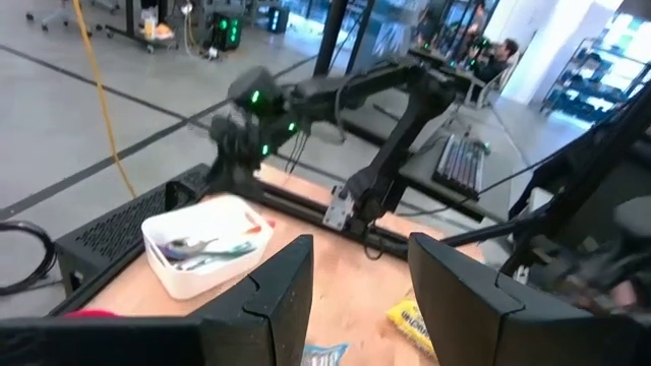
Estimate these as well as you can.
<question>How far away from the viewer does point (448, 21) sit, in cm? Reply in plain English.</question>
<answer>Measured from the camera, point (448, 21) is 403.3 centimeters away.</answer>
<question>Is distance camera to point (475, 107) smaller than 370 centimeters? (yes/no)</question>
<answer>no</answer>
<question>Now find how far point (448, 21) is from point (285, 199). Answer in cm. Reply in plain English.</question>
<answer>Between point (285, 199) and point (448, 21), the distance is 412.3 centimeters.</answer>
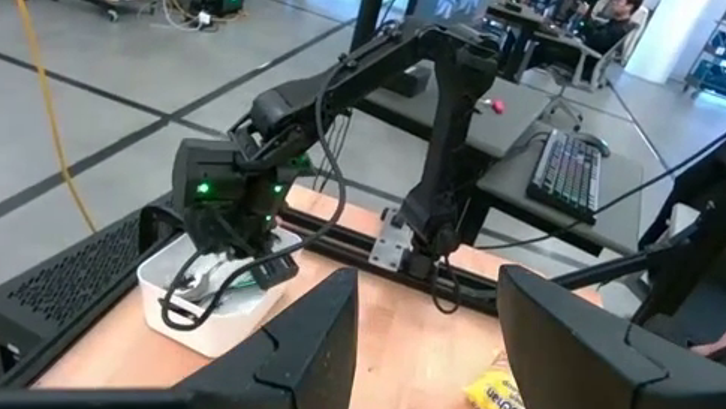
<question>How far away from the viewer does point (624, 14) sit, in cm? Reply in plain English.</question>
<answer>Measured from the camera, point (624, 14) is 423.5 centimeters away.</answer>
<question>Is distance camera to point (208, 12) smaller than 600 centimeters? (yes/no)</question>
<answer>yes</answer>
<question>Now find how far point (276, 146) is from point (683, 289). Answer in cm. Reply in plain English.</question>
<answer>Between point (683, 289) and point (276, 146), the distance is 61.1 centimeters.</answer>
